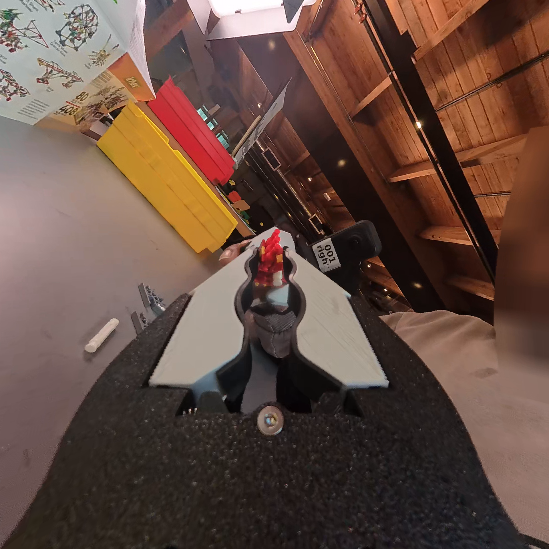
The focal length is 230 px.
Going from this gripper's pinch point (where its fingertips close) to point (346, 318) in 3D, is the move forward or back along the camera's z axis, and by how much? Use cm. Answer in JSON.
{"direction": "back", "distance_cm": 6.8}

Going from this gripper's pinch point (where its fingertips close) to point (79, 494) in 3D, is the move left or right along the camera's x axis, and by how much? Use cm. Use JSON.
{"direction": "left", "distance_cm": 3.6}

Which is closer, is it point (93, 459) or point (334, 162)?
point (93, 459)

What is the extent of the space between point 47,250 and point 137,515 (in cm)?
20.3

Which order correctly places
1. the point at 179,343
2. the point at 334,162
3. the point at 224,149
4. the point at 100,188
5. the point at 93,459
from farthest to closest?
the point at 334,162
the point at 224,149
the point at 100,188
the point at 179,343
the point at 93,459

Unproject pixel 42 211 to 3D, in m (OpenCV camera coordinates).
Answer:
(-0.195, -0.053, 0.194)

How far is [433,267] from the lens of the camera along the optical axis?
181.59 inches

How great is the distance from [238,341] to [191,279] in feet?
1.03

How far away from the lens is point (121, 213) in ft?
1.04

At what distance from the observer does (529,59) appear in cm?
190.4

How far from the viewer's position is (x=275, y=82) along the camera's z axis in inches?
141.51

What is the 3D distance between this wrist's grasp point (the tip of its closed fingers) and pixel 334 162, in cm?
438.0

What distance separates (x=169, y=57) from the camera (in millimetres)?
4030

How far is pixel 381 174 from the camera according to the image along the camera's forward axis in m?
4.08

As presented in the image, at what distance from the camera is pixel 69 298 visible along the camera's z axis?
0.517 feet

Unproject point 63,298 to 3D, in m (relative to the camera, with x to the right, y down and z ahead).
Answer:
(-0.141, 0.016, 0.154)

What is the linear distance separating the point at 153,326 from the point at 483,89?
356.1 cm

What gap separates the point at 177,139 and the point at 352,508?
0.86m

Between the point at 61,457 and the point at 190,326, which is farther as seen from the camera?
the point at 190,326

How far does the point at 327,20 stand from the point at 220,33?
4.03 meters

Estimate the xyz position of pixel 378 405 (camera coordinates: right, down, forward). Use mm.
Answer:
(26, 34, 59)

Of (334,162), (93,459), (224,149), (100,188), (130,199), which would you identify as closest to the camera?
(93,459)

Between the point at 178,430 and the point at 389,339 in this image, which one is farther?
the point at 389,339

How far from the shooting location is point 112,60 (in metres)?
0.27

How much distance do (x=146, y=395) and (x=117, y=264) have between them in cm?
21.5

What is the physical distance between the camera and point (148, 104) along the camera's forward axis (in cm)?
66.6

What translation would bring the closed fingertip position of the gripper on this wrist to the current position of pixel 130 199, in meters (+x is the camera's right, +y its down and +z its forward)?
(-0.240, -0.111, 0.232)
